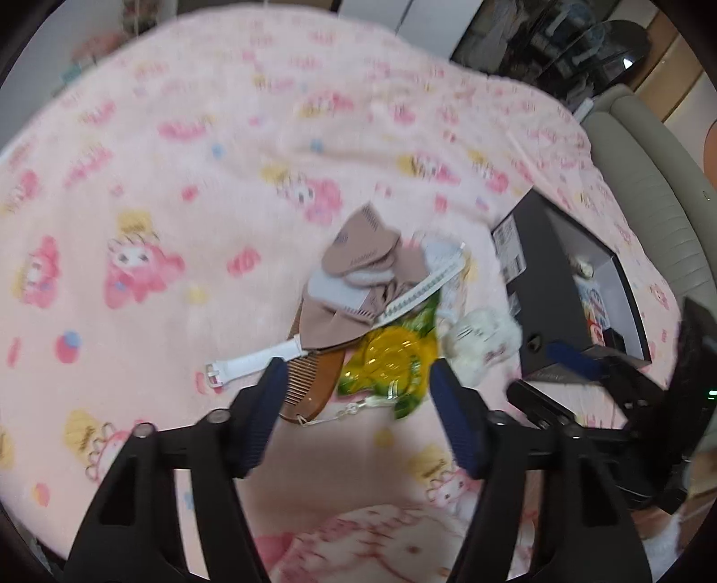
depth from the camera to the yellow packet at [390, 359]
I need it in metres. 0.212 metres
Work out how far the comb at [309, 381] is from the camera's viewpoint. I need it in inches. 7.9 inches
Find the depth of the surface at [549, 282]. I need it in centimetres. 25.9 centimetres
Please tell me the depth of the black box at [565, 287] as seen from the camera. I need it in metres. 0.234 metres
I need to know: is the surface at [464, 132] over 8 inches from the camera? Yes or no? yes
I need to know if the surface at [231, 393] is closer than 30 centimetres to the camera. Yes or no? yes
